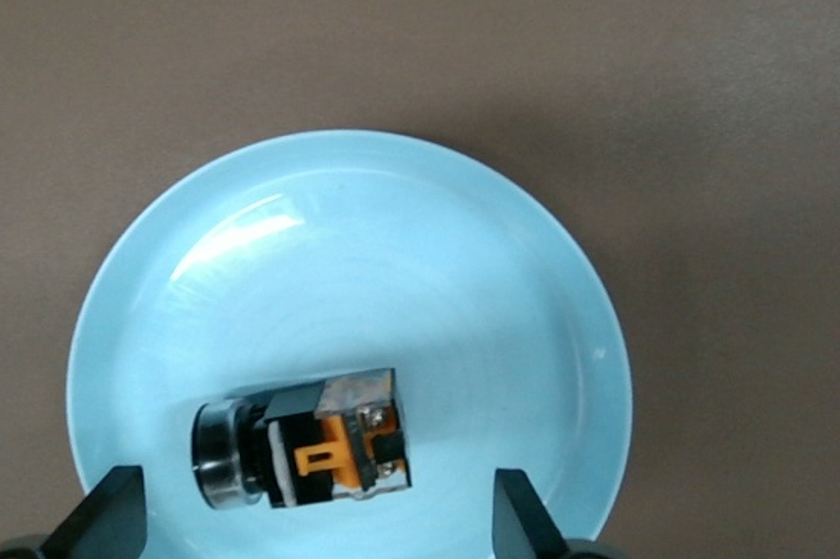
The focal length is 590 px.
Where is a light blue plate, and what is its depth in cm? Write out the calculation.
Position in the image: (312, 255)
Edges: (69, 383), (630, 383)
Apparent size = 630 − 69 = 561 px
Physical size ≈ 18.2 cm
Distance from the camera = focal length × physical size ÷ apparent size = 590 × 18.2 ÷ 561 = 19.1 cm
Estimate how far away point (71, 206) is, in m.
0.205
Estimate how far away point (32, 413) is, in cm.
21.6
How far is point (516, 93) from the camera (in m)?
0.194
